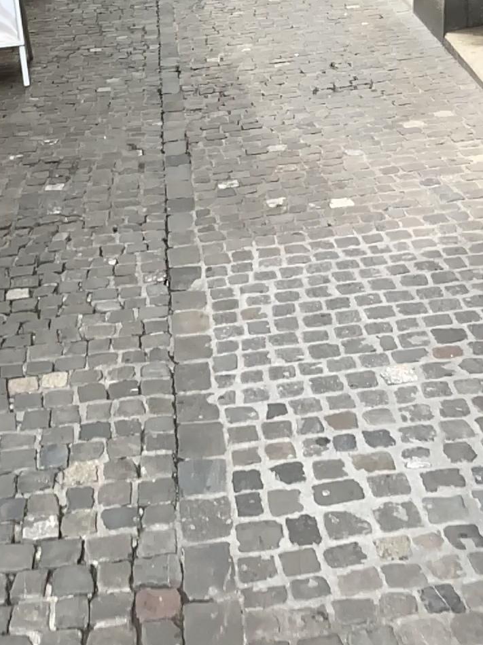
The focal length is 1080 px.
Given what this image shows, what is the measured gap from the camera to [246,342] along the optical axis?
3.48 meters

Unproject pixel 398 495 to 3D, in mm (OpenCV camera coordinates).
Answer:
(384, 422, 2706)

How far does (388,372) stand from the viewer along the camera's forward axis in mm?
3237

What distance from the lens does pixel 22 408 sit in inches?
126

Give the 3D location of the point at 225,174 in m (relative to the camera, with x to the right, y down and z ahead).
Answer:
(-0.07, -0.67, 4.86)

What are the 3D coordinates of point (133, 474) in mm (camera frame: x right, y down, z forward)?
(-284, 400, 2862)

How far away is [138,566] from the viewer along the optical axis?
2534 millimetres

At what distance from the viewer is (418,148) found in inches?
195

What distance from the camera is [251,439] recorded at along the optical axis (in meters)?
2.98

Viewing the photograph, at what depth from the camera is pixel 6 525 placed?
2.69 meters

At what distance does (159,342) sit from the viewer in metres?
3.52

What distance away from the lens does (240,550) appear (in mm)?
2558
